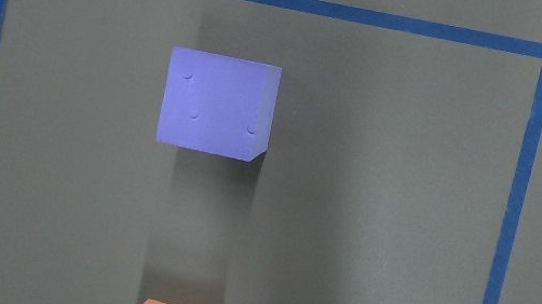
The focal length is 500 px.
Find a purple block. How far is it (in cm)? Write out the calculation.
Pixel: (219, 100)
Edge pixels: (209, 152), (228, 58)
Size in the image = √((228 - 209)² + (152 - 58)²) = 96 px
Physical size ≈ 5.8 cm
Depth = focal length × physical size / size in the image = 500 × 5.8 / 96 = 30.2 cm
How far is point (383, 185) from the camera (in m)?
0.347
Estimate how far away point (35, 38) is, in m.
0.382
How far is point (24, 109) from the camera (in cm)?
38.6
